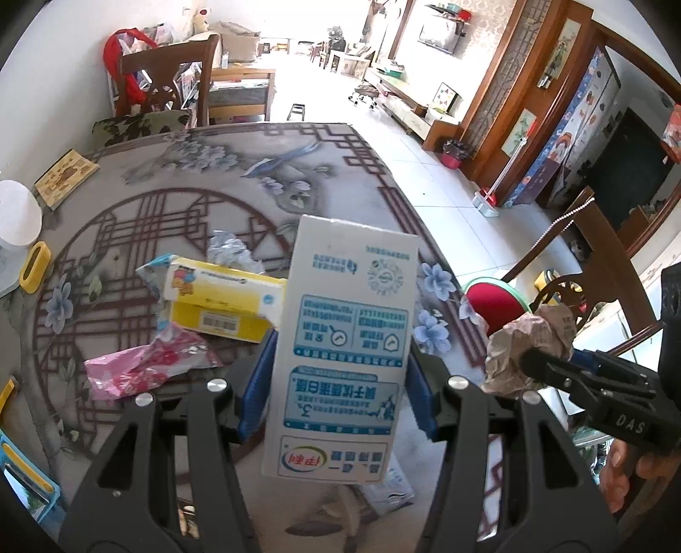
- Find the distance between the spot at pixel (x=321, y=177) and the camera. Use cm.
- The spot at pixel (x=321, y=177) sits about 47 cm away.
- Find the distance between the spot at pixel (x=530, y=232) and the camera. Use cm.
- 209 cm from the camera.
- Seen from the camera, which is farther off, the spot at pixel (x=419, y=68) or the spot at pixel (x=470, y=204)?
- The farther one is the spot at pixel (x=419, y=68).
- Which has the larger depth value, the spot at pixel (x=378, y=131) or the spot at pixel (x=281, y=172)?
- the spot at pixel (x=378, y=131)
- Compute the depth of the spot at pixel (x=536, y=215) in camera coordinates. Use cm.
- It's roughly 237 cm from the lens.
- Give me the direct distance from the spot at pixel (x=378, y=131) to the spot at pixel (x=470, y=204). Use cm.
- I get 123 cm.
